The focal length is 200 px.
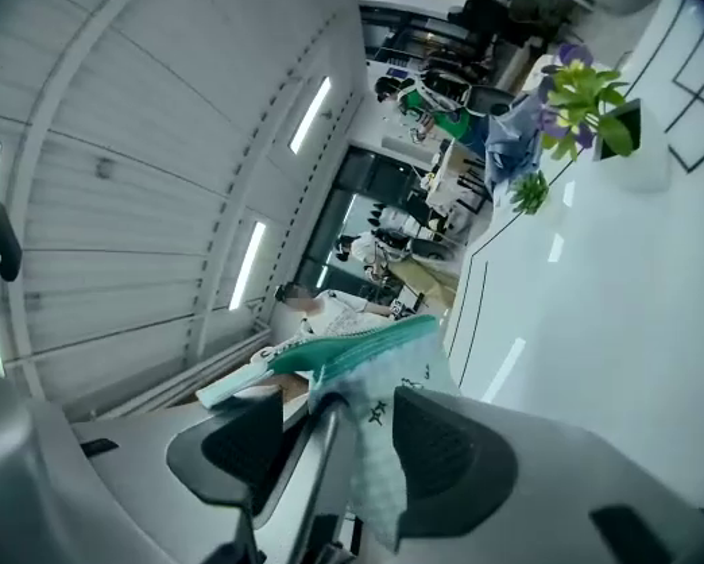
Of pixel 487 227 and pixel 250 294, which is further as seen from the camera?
pixel 250 294

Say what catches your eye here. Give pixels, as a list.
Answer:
- pouch (375, 475)

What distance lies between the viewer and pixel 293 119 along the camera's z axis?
2.39 metres

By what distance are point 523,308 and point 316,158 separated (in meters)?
4.18

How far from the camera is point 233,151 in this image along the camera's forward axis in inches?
70.29

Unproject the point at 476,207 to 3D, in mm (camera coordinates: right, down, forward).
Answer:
(1685, -1009, 2454)

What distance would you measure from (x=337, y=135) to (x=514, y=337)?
14.879 feet

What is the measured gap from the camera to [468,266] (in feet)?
1.74

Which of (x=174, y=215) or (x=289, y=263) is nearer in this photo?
(x=174, y=215)

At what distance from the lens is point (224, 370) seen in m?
2.61

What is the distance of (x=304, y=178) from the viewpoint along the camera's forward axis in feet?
11.50

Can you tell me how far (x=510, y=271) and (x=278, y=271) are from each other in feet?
13.20

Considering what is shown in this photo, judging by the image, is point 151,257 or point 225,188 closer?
point 151,257

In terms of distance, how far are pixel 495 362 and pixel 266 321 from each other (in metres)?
4.22

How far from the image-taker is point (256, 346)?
3.44 meters

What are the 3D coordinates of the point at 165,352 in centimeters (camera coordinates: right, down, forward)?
(-225.9, 85.3, 181.4)

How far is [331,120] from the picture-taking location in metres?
3.33

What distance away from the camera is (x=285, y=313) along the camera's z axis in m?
3.89
